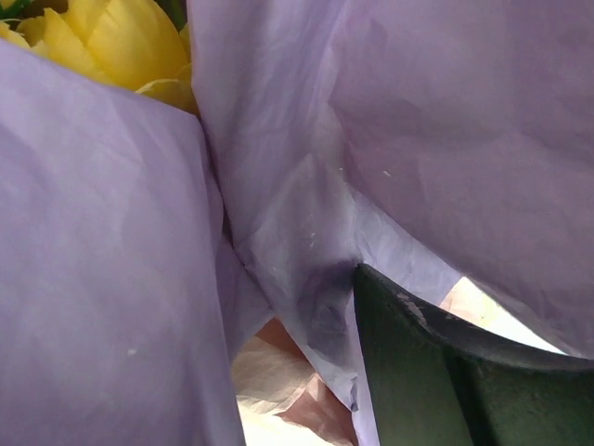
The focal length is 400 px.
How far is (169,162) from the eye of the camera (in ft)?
0.328

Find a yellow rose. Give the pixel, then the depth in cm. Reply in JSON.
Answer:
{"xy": [112, 37], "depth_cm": 9.8}

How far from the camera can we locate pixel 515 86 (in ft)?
0.512

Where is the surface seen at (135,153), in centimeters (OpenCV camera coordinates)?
(-3.9, -1.7, 9.5)

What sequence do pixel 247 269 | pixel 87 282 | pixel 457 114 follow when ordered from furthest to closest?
pixel 457 114 → pixel 247 269 → pixel 87 282

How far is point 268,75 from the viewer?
11.0 cm

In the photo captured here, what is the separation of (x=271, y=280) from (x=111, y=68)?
7.8 cm

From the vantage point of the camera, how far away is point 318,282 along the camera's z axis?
14.2 centimetres

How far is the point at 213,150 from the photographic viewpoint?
111mm

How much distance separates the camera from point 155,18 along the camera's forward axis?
0.104m

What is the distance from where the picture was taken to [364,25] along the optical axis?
132 millimetres

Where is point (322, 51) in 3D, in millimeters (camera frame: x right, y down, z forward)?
(8, -53, 124)

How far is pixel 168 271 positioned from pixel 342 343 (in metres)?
0.082

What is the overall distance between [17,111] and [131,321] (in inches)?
2.08

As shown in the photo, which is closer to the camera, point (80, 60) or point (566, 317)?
point (80, 60)

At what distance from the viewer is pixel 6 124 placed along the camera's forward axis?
82 millimetres

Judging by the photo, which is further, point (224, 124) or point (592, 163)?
point (592, 163)

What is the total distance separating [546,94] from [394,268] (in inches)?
3.42
